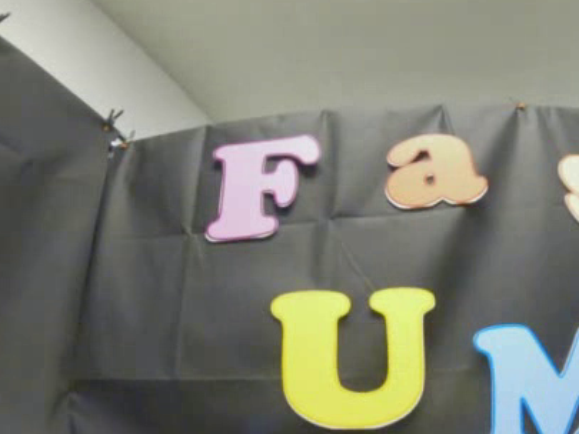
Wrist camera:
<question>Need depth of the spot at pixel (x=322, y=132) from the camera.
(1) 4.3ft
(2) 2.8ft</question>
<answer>1</answer>
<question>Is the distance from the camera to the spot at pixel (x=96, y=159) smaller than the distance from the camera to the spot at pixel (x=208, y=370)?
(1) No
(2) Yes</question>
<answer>1</answer>
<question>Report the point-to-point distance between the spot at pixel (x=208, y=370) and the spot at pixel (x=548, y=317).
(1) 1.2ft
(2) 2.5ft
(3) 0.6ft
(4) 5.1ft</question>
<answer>2</answer>
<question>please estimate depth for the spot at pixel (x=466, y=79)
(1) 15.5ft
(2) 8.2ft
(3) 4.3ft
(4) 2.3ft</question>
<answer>2</answer>
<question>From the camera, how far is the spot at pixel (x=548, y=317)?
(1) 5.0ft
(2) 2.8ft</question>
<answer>2</answer>
